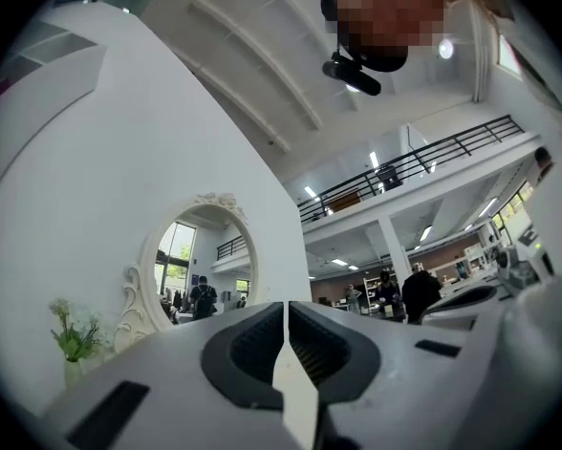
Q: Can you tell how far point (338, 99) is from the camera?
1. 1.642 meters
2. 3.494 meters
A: 2
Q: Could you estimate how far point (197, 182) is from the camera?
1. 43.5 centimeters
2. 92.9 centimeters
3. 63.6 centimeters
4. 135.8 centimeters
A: 3
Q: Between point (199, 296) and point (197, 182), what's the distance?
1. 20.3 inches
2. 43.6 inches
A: 1
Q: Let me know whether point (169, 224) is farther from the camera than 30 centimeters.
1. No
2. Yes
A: 2
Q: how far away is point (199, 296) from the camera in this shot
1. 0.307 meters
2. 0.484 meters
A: 2
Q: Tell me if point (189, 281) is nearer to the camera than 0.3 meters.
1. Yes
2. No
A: 2
